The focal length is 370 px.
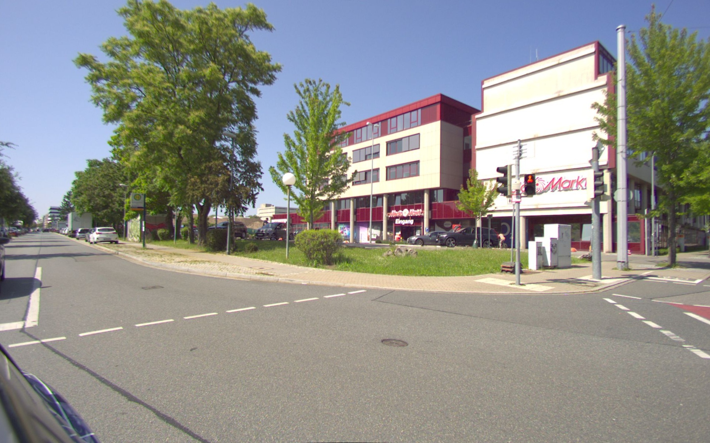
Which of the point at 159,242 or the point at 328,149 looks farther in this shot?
the point at 159,242

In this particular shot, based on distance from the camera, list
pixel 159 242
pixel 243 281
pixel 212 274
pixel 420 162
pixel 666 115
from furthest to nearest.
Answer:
pixel 420 162 > pixel 159 242 > pixel 666 115 > pixel 212 274 > pixel 243 281

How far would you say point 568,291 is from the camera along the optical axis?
879cm

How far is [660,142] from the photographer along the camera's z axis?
15.6 metres

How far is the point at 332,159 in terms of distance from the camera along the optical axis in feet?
54.7

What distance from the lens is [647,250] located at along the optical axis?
93.7 feet

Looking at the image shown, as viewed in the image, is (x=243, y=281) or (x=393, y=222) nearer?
(x=243, y=281)

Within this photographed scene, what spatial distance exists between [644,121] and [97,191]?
53.3m

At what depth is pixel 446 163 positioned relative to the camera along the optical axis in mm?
46591

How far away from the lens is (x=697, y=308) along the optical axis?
23.0 feet

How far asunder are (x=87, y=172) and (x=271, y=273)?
58198 millimetres

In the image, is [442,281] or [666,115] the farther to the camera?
[666,115]

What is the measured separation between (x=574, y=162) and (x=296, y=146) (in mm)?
28871

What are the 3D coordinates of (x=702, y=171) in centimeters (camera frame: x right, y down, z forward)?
(1408, -188, 1472)

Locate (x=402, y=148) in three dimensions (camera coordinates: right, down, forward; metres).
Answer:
(7.18, -9.46, 50.39)

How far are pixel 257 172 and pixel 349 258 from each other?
902 cm

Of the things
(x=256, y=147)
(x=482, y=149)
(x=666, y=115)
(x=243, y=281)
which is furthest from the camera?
(x=482, y=149)

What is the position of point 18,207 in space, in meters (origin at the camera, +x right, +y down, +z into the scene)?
(-45.26, -1.68, 50.41)

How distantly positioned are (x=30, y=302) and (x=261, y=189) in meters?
13.3

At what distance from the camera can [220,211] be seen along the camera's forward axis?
1842 centimetres

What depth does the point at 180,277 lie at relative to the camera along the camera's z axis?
11.1 metres

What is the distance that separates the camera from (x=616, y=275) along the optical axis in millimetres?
12030

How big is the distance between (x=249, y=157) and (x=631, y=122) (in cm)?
1877
